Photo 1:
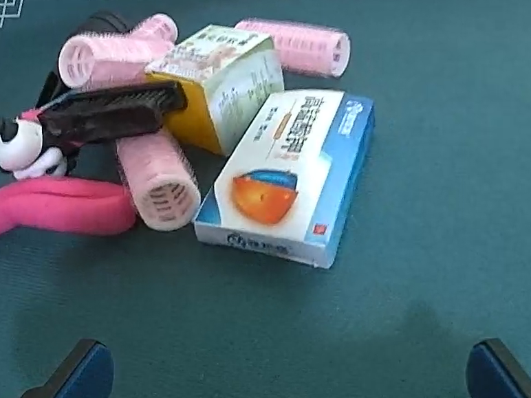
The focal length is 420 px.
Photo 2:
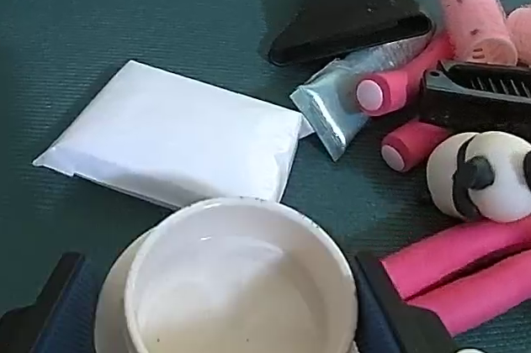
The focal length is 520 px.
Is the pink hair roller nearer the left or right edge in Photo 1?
left
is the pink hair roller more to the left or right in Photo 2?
right
